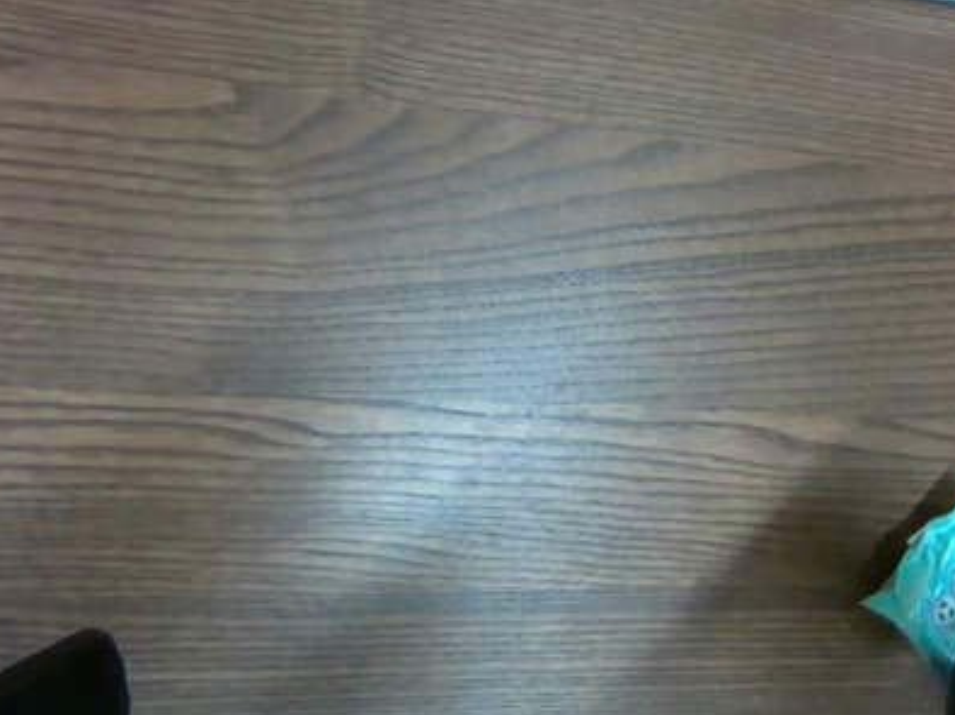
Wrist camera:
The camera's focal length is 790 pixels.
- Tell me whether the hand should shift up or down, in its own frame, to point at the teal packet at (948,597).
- Down
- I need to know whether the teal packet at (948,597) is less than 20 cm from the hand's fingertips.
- No
